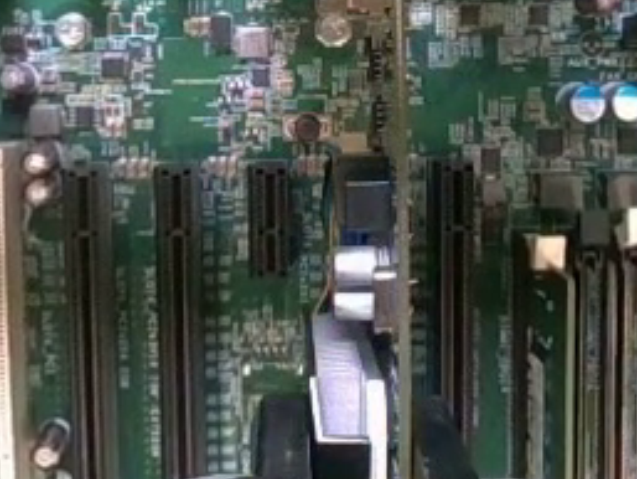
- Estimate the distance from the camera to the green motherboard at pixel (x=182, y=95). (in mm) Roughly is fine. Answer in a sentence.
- It's roughly 217 mm from the lens.
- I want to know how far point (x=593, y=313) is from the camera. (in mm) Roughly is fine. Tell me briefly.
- Looks like 227 mm.
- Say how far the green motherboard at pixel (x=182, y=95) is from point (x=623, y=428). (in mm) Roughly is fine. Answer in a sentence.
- The distance is about 127 mm.
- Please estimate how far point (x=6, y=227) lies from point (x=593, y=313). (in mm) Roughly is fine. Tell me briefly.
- Roughly 132 mm in a straight line.
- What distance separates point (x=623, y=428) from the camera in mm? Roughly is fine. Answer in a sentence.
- Point (x=623, y=428) sits about 233 mm away.
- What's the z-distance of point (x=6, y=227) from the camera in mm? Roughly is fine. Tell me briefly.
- 208 mm or so.
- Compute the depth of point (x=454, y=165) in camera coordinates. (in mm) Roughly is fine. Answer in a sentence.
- Point (x=454, y=165) sits about 216 mm away.
